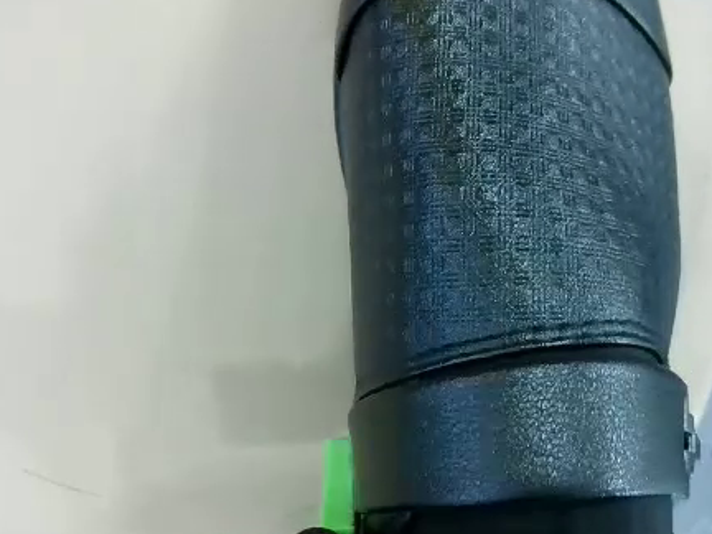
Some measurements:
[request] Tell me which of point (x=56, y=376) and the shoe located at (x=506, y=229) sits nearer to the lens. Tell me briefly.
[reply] The shoe located at (x=506, y=229) is in front.
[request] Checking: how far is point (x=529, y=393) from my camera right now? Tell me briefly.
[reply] Around 90 mm.
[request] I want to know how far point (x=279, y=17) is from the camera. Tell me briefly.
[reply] The depth is 145 mm.
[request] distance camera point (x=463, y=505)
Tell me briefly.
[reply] Roughly 87 mm from the viewpoint.
